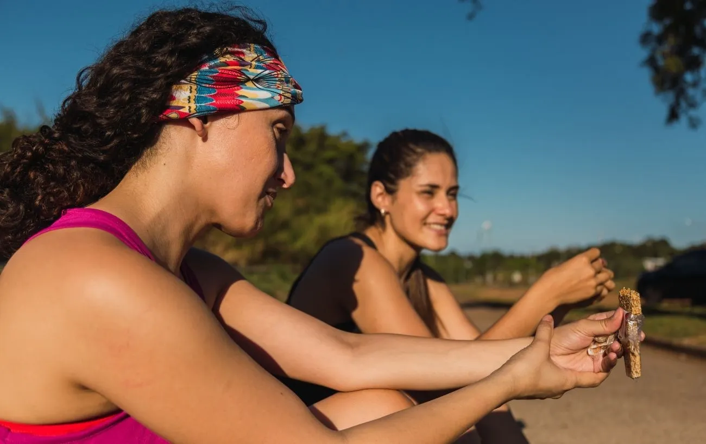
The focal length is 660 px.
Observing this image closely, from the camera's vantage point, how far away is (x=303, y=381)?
90.7 inches

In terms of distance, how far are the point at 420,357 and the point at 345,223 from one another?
2525cm

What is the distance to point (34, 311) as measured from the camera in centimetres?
131

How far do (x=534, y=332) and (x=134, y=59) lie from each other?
2192 millimetres

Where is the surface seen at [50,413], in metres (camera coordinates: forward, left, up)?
(1.37, 0.63, -0.40)

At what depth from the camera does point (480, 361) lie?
7.24 ft

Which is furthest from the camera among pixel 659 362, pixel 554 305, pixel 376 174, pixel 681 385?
pixel 659 362

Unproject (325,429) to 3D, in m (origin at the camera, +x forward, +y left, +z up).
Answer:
(1.43, 0.06, -0.45)

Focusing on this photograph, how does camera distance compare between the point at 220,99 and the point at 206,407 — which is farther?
the point at 220,99

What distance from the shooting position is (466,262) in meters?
35.7

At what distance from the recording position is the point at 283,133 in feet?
6.12

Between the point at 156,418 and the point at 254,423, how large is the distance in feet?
0.65

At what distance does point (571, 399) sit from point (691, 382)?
5.46 ft

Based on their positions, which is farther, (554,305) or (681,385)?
(681,385)

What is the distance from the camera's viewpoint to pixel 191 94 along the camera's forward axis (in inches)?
65.6

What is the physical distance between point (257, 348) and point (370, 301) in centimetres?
86

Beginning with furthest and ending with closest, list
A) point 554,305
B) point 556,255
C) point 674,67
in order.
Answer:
1. point 556,255
2. point 674,67
3. point 554,305

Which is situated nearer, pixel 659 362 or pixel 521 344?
pixel 521 344

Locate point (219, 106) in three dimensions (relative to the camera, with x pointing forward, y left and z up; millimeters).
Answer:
(1661, 336, 289)

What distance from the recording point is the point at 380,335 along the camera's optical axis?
2297 mm

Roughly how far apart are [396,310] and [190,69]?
154 cm

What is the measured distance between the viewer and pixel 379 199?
375 cm

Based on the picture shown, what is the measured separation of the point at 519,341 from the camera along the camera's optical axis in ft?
7.38
